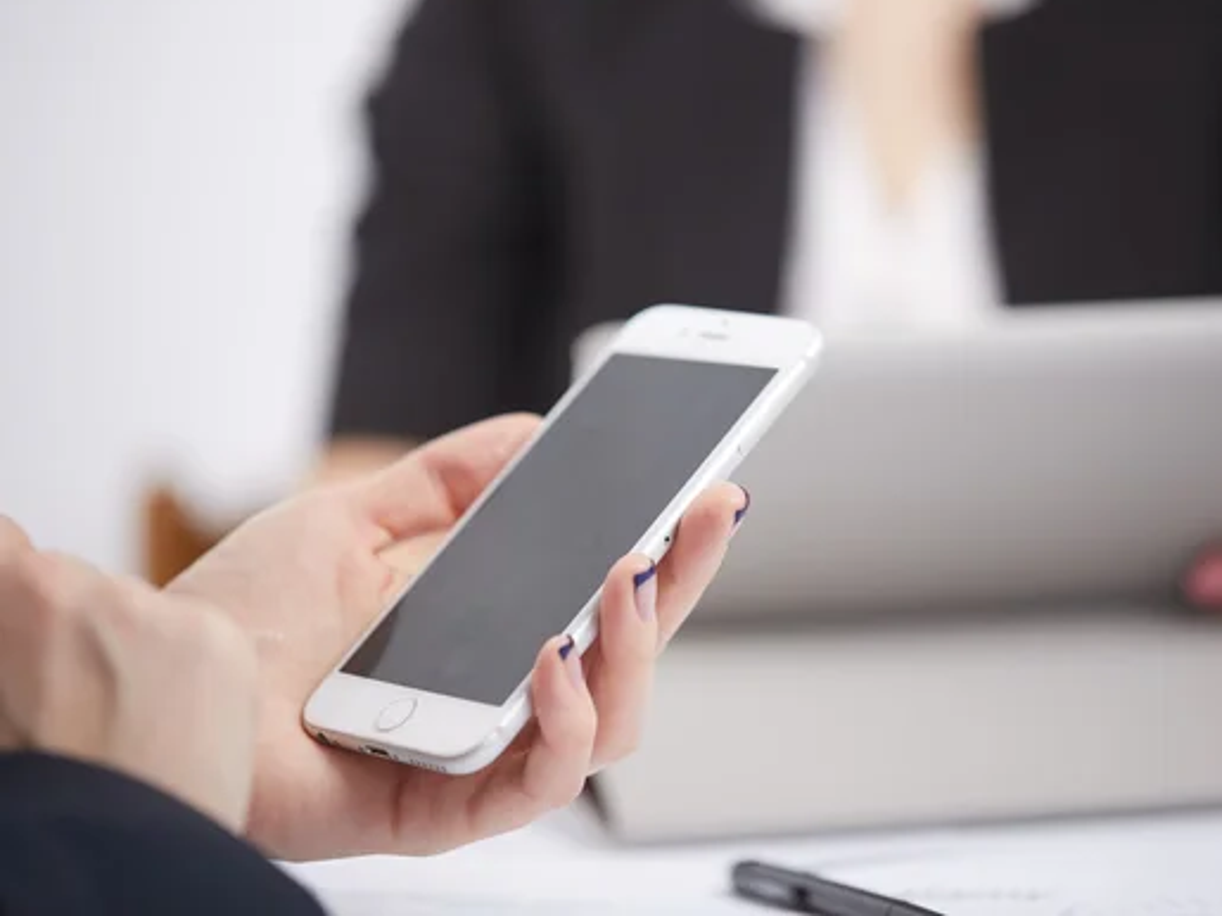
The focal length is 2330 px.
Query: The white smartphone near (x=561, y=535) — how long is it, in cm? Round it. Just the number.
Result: 14
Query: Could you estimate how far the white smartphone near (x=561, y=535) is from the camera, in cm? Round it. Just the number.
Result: 55
